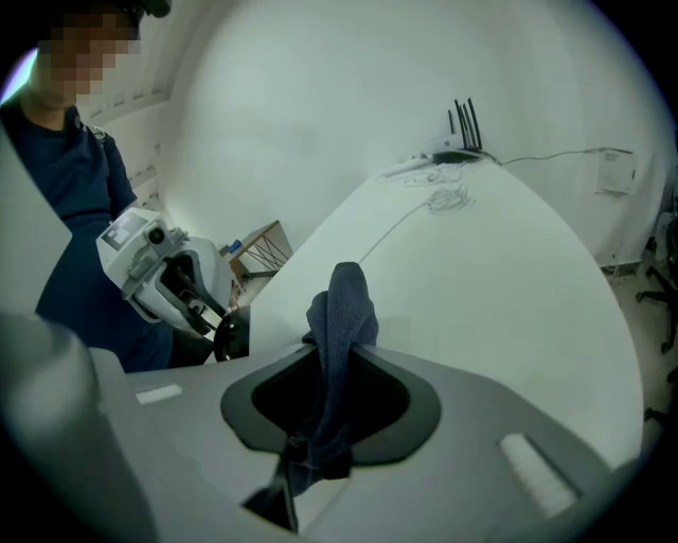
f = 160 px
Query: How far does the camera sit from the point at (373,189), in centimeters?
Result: 63.3
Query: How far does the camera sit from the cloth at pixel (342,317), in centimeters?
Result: 10.0
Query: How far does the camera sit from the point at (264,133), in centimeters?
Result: 87.6
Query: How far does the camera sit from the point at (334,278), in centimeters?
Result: 12.1
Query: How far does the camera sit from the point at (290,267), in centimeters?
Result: 40.4
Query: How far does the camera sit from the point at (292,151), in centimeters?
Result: 91.6
